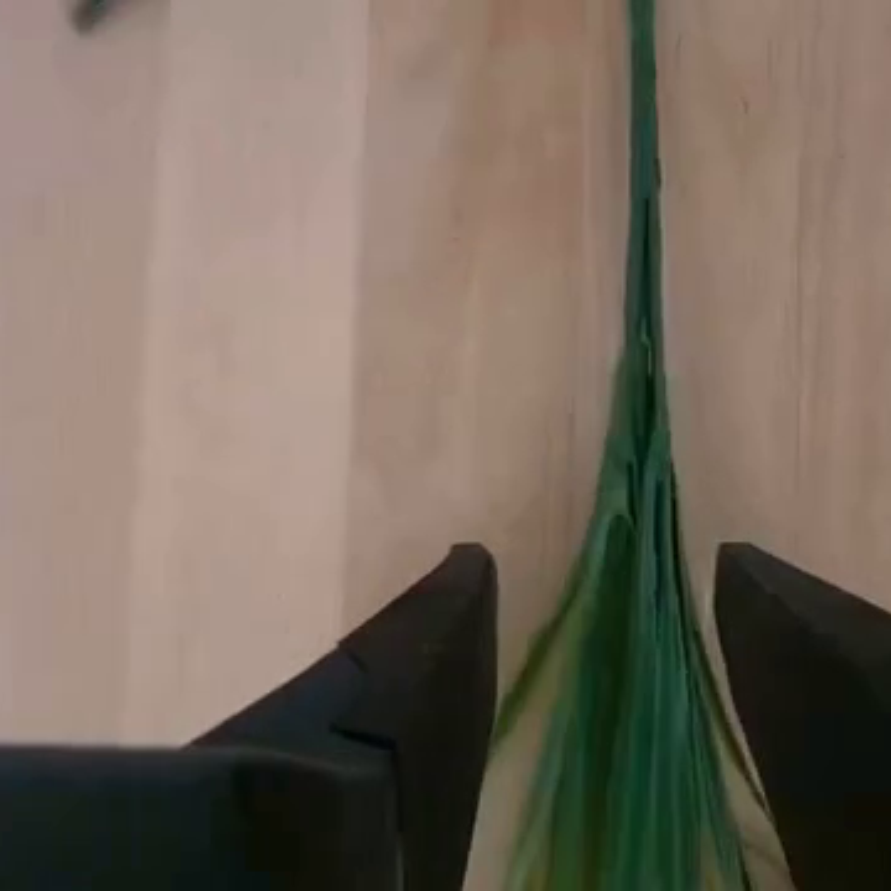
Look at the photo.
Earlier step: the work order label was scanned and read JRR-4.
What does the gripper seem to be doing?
It seems to be getting ready to grasp, or letting go of, the green bundle between its fingers.
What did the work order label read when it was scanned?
The work order label read JRR-4.
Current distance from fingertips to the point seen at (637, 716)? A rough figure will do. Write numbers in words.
Fifty millimetres
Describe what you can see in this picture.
A bundle of long, thin green strands, which looks like an artificial plant or grass, lies on a pale wooden surface. It is narrow at the top and fans out toward the bottom, between two dark gripper fingers. A small dark object is partly visible at the top left corner.
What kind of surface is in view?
It is a light wooden surface with visible grain and planks or strips of differing shades.
